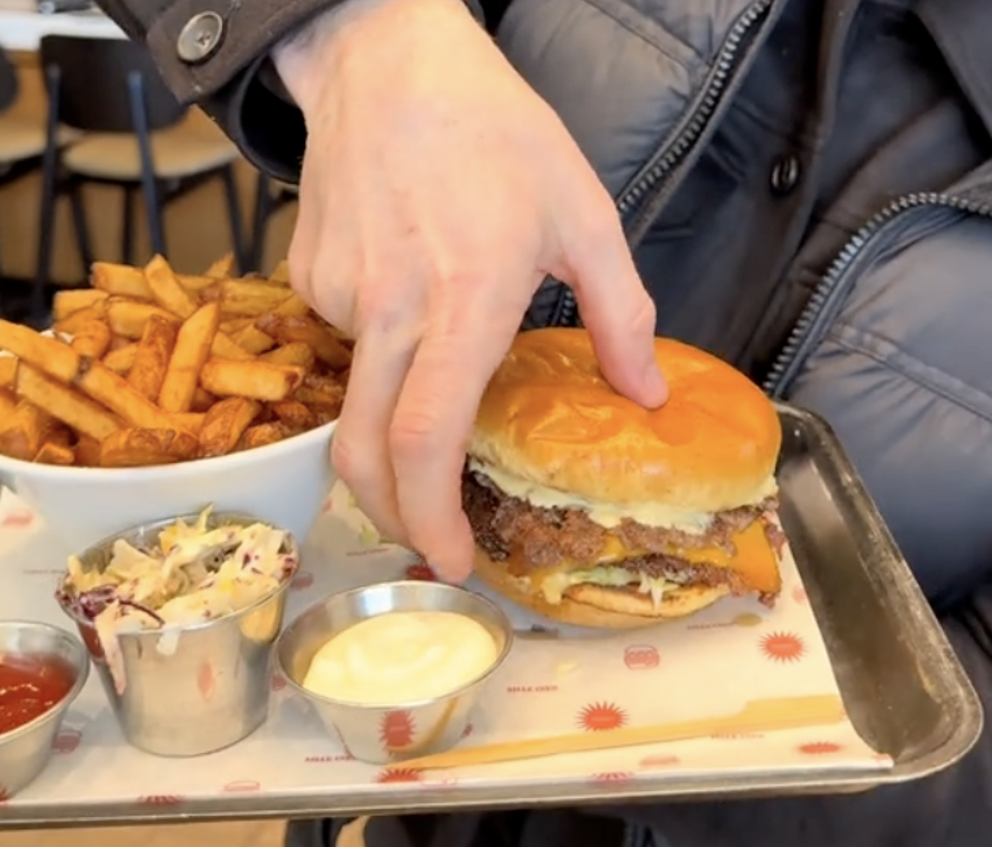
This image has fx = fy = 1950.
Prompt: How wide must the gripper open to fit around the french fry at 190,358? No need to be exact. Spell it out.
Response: Twelve millimetres.

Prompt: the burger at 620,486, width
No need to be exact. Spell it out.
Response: One hundred ten millimetres.

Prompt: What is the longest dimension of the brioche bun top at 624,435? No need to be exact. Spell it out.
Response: One hundred five millimetres.

